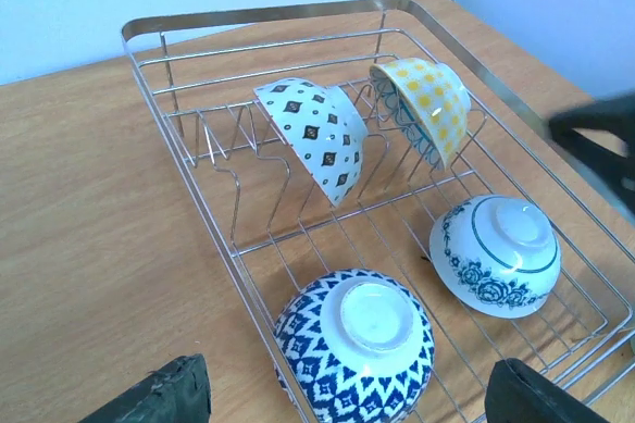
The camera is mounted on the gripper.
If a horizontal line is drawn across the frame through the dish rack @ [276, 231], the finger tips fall below it.
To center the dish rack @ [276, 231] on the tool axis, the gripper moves 6.7 cm left and 9.8 cm down.
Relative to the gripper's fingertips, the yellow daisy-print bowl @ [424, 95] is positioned 6.1 cm right, 1.9 cm up and 29.8 cm forward.
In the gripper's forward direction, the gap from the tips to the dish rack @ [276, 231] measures 27.7 cm.
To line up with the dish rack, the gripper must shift left.
